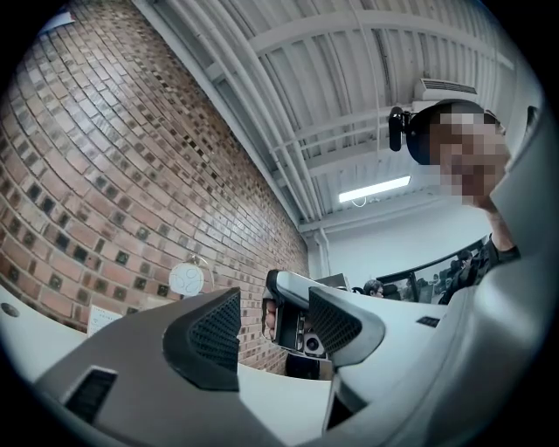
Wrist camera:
In this image, the depth of the surface at (x=277, y=222) is roughly 6 feet.
The camera is separated from the surface at (x=217, y=110) by 3 feet.
Seen from the camera, the surface at (x=366, y=261) lies at a depth of 8 feet.
